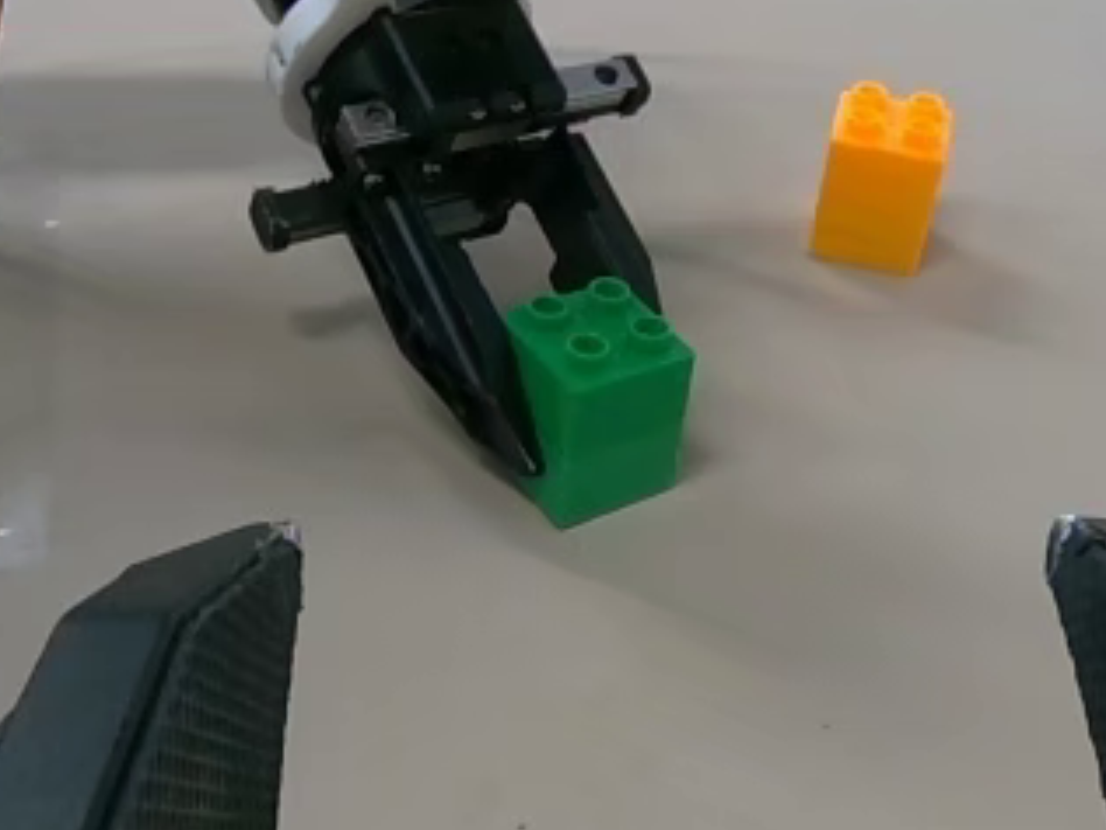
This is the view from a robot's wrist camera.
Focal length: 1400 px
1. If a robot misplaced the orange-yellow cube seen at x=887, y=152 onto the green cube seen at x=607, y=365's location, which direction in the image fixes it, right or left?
right
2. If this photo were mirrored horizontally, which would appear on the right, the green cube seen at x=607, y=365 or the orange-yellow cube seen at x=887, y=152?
the green cube
